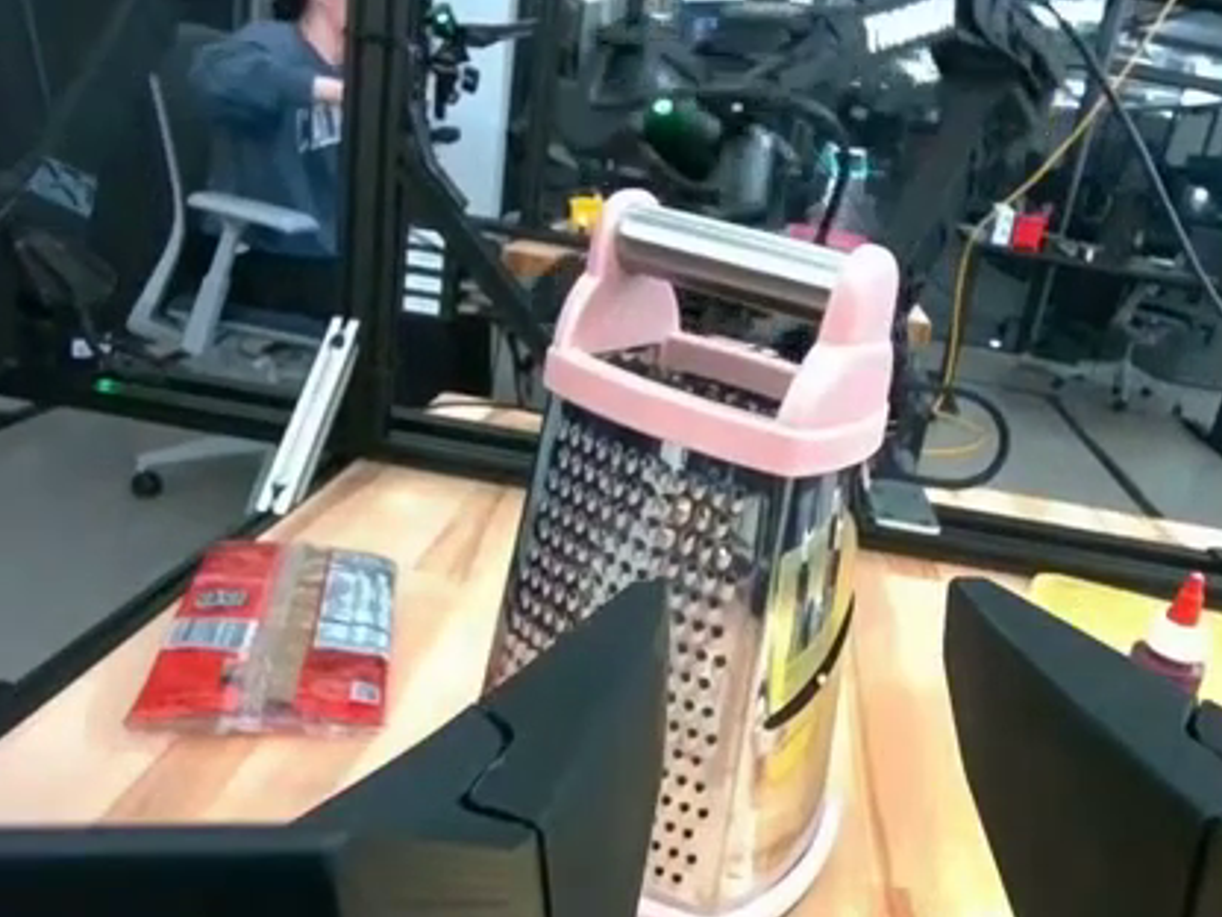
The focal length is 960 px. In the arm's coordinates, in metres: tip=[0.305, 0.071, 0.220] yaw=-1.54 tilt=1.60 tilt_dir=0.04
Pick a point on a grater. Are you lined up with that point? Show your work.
Grater: at (706, 548)
Where the gripper would land if lowered vertically: below the picture
Offset right in the picture ≈ -0.012 m
Offset up in the picture ≈ 0.189 m
Picture right, in the arm's axes = (cos(yaw), sin(yaw)) = (cos(-1.54), sin(-1.54)) = (0.031, -1.000)
Picture up, in the arm's axes = (-sin(yaw), cos(yaw)) = (1.000, 0.031)
Move = offset right · picture right + offset up · picture up = -0.012 · (0.031, -1.000) + 0.189 · (1.000, 0.031) = (0.189, 0.018) m
Target = tip + move = (0.305, 0.071) + (0.189, 0.018) = (0.494, 0.089) m
Distance to move = √(0.189² + 0.018²) = 0.190 m
Lined up (within 0.02 m)? 0.190 ≥ 0.02, so no
